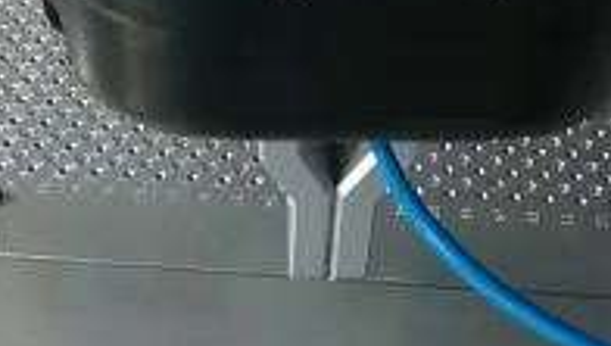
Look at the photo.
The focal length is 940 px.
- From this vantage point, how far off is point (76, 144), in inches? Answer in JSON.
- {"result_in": 23.6}
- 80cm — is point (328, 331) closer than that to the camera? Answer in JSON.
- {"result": true}
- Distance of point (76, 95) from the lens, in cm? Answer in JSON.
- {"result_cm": 63.0}
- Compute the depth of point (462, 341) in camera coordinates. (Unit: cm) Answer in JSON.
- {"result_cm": 51.6}
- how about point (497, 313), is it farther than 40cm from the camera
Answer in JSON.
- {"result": true}
